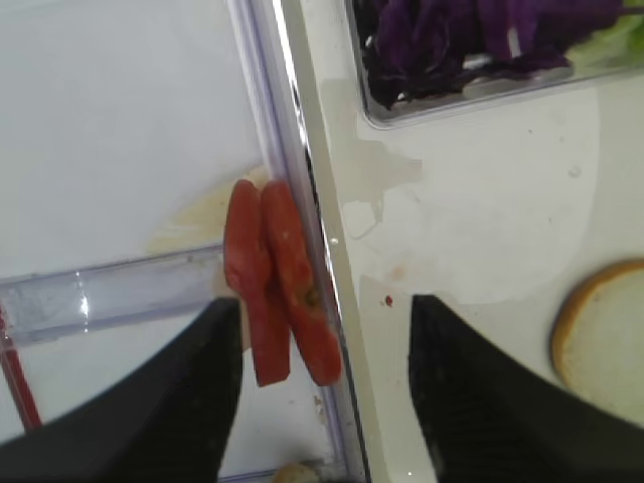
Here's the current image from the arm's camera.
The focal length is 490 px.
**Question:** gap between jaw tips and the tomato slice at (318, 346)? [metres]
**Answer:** Approximately 0.087 m

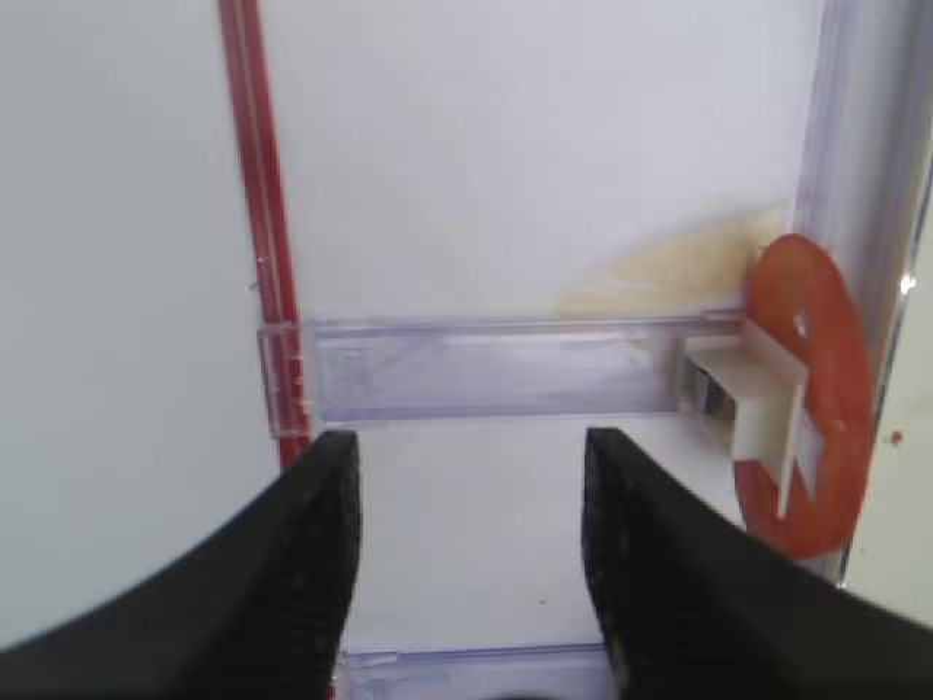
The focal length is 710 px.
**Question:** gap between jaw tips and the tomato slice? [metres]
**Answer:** Approximately 0.119 m

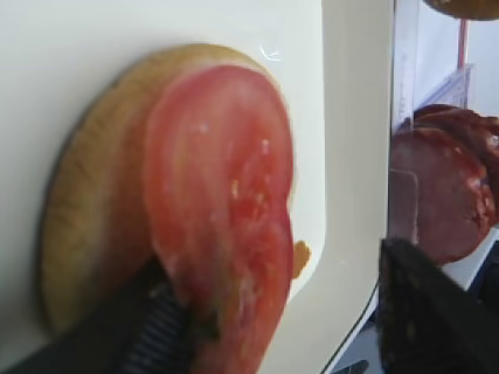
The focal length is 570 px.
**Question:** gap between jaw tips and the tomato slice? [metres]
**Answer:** Approximately 0.030 m

